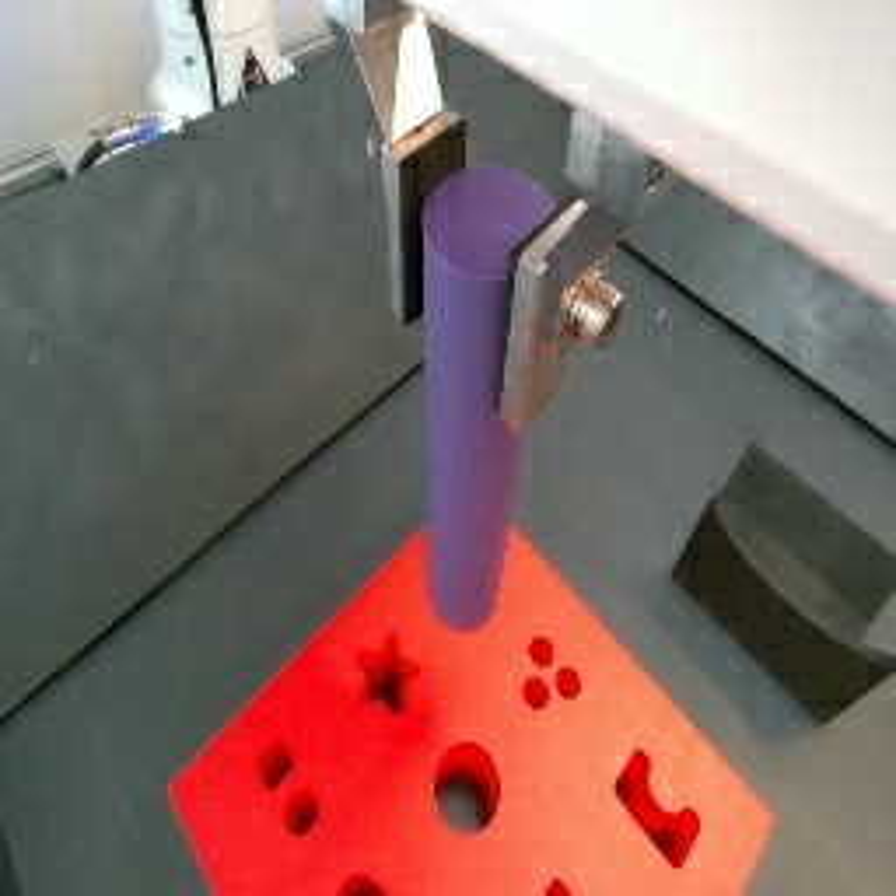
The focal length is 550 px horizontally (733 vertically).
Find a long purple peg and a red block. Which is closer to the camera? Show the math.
Long purple peg: at (474, 390), depth ~ 15.0 cm
Red block: at (355, 754), depth ~ 29.3 cm
Comparison: 15.0 < 29.3
Closer to the camera: long purple peg
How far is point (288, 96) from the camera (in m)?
0.429
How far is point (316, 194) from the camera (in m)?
0.436
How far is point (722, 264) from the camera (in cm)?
52.6
